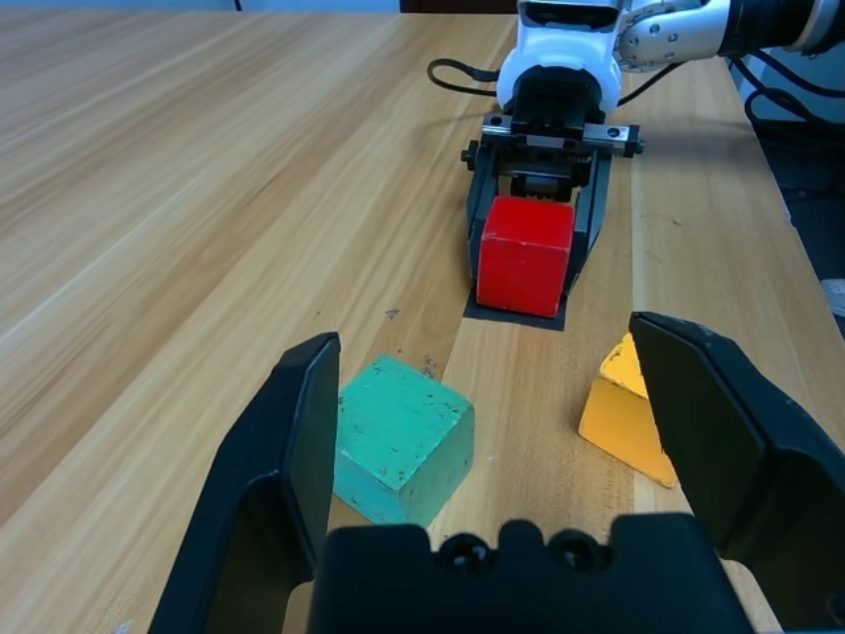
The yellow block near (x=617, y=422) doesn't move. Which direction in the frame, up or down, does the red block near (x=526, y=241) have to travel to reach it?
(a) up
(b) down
b
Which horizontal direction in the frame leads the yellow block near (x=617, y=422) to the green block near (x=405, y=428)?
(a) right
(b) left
b
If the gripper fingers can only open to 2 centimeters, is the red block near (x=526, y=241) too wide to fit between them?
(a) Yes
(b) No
a
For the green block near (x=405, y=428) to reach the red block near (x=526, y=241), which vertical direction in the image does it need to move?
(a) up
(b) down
a
